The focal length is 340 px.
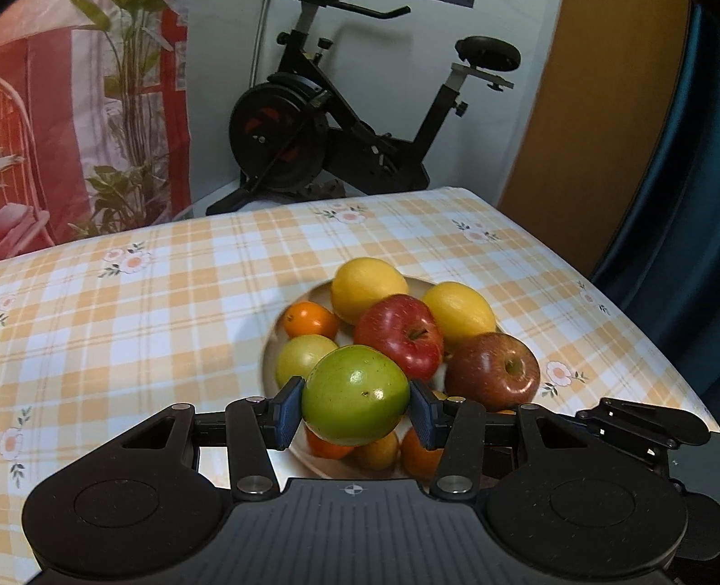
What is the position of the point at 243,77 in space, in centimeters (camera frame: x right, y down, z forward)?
(-51.6, -96.9, 123.6)

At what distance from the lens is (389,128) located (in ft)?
4.239

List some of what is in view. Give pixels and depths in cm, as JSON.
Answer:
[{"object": "green apple", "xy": [355, 395], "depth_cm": 11.9}, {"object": "bowl", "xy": [271, 346], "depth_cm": 22.4}]

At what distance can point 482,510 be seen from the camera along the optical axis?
5.3 cm

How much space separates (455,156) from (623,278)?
830 millimetres

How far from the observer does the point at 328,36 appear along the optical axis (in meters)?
1.133

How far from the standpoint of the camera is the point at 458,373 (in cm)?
20.1

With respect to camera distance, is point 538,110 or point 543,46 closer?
point 538,110

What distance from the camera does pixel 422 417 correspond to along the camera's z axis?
11.1 centimetres

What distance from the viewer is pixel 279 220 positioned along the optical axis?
0.399 metres

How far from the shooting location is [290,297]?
0.981ft

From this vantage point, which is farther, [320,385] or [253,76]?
[253,76]

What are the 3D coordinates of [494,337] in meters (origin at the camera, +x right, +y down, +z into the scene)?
(0.087, 0.029, 0.206)

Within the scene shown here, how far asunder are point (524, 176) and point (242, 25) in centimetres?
131.3

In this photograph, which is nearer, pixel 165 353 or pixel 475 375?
pixel 475 375

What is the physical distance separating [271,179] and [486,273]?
116.8cm

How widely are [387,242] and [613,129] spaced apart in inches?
24.91

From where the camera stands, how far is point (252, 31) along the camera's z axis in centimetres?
112.6
